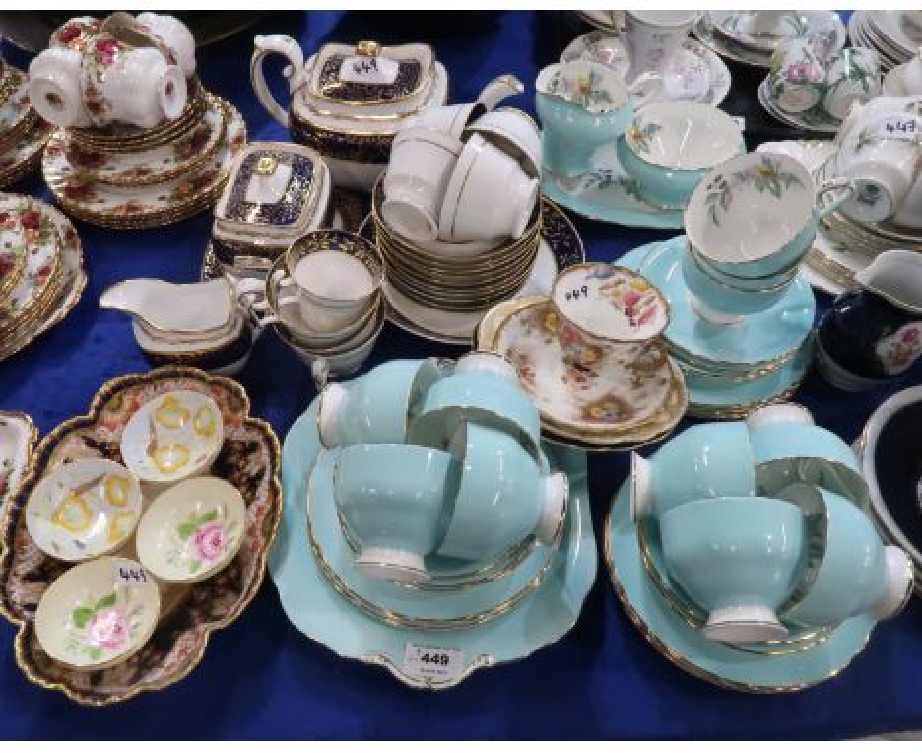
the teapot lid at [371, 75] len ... 11 centimeters.
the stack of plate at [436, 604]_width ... 23 centimeters.
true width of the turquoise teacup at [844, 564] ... 9 centimeters.
